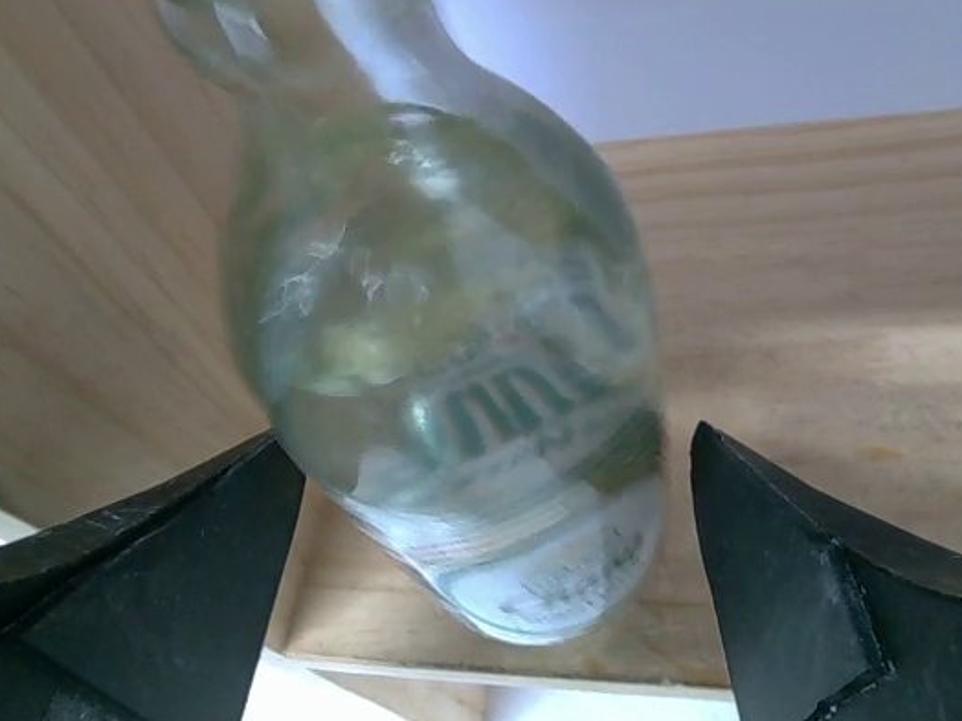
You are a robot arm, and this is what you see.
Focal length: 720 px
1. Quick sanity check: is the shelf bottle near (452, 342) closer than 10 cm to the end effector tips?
Yes.
